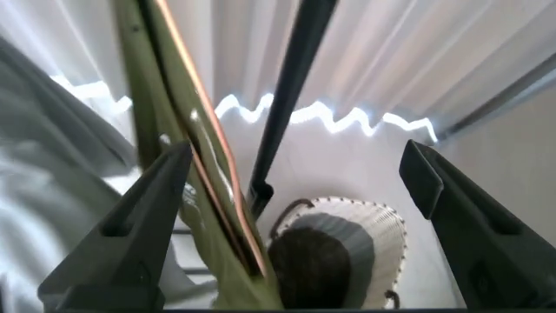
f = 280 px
| camera range to the spot at pixel x=473, y=127 (cm) | 121.7 |
| d(the spot at pixel x=393, y=176, the spot at pixel x=347, y=75) (cm) | 57.4 |
| the spot at pixel x=373, y=48 distance to camera (cm) | 103.4 |
| Distance (the spot at pixel x=473, y=127, the spot at pixel x=36, y=28) (cm) | 174.6 |
